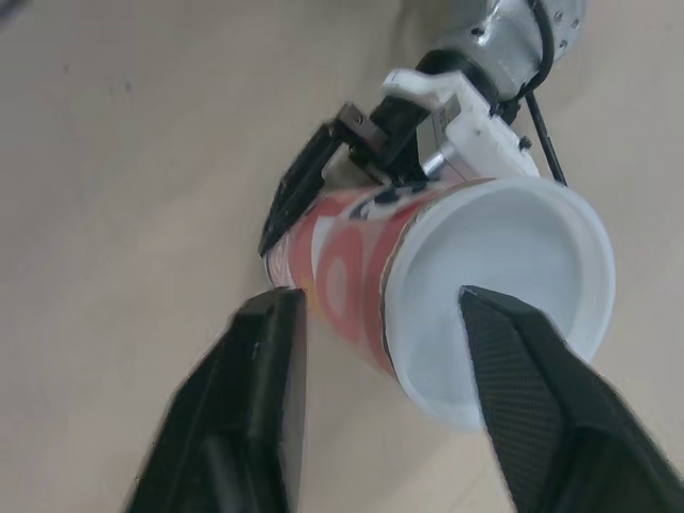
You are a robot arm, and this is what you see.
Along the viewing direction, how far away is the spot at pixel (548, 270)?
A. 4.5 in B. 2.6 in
A
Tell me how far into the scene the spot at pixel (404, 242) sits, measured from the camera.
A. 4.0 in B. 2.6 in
A
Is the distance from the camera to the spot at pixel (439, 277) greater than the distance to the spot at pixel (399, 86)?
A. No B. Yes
A
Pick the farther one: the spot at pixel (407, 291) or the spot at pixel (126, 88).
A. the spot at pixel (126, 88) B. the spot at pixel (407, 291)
A
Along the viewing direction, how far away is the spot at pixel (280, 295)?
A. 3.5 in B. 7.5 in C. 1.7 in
A
